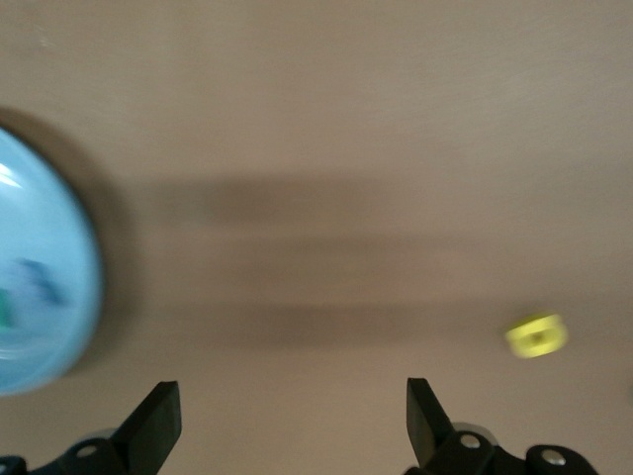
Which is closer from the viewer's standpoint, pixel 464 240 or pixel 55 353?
pixel 464 240

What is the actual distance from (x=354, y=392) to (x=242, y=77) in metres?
0.219

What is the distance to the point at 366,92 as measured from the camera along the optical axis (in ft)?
0.718

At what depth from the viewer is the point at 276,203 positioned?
0.789 feet

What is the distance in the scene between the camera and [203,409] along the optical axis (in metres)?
0.286

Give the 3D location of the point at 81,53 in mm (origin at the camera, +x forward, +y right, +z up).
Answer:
(228, -143, 113)

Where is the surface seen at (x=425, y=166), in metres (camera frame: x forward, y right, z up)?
(0.227, 0.063, 0.044)

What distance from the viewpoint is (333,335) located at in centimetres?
26.0

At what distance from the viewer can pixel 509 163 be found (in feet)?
0.727

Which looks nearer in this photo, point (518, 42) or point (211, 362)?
point (518, 42)

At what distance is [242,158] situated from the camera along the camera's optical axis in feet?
0.772

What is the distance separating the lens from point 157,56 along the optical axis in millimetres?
224

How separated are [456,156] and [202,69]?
0.517 ft

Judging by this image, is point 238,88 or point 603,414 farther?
point 603,414

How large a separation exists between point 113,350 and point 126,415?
2.20 inches

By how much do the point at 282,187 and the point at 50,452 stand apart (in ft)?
0.963

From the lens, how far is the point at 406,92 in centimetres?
21.7

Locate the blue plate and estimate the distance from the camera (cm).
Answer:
(39,287), 26.4 cm
